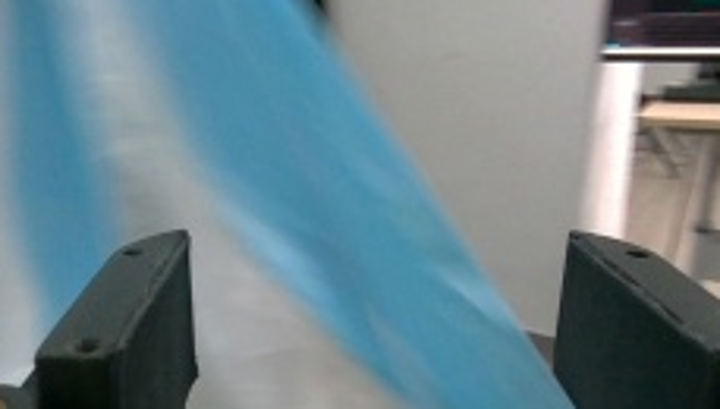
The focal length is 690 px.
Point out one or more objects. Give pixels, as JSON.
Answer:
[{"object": "blue strip", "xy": [328, 149]}]

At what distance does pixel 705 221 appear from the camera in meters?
1.73

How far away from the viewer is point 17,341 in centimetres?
18.0

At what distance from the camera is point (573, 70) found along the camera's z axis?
1.70 metres

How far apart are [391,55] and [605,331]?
182.6cm

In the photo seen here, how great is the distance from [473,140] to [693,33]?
554mm

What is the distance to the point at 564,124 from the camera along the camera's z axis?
5.699 ft

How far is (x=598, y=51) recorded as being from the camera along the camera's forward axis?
1.68 m

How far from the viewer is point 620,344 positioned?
3.47 inches

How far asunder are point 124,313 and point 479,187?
71.64 inches

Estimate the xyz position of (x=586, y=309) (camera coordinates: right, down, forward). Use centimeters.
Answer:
(3.1, 1.5, 9.7)

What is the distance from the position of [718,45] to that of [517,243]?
0.65 meters

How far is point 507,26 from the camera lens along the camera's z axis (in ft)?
5.67

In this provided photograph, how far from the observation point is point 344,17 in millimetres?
1897

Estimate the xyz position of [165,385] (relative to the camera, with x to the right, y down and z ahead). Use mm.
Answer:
(-25, 23, 84)
